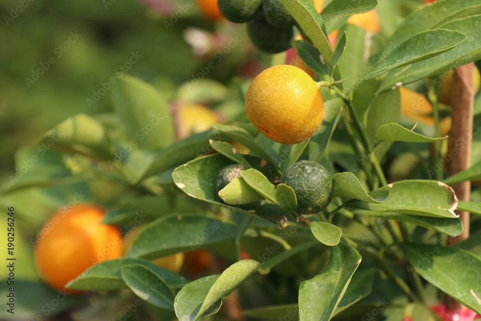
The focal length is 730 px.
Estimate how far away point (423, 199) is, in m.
0.320
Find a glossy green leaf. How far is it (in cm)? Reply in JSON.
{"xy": [114, 277], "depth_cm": 34.3}
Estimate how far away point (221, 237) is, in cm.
37.0
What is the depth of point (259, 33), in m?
0.355
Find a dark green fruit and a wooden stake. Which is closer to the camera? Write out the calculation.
Dark green fruit: at (309, 186), depth ≈ 30.5 cm
Wooden stake: at (461, 147), depth ≈ 36.4 cm
Depths: 30.5 < 36.4
Answer: dark green fruit
